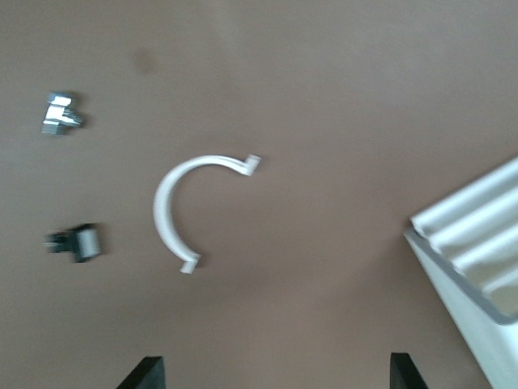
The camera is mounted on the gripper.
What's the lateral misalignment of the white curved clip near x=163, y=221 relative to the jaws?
To line the gripper up with the white curved clip near x=163, y=221, it needs to move 190 millimeters to the left.
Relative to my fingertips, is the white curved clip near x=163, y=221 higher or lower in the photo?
In the photo, the white curved clip near x=163, y=221 appears higher than the fingertips.
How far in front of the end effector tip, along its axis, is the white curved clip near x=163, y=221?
Only counting the approach direction, the white curved clip near x=163, y=221 is forward of the fingertip plane by 383 millimeters.
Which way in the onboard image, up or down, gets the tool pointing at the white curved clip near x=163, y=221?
For the fingers to point right at the white curved clip near x=163, y=221, the wrist-cam view says move up.
